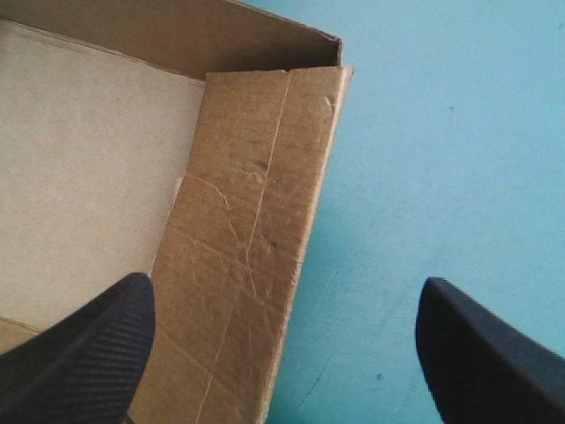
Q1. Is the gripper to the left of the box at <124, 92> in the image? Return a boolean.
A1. False

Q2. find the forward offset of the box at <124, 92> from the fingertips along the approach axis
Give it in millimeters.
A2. 163 mm

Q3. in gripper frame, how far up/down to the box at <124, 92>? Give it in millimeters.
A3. 36 mm up

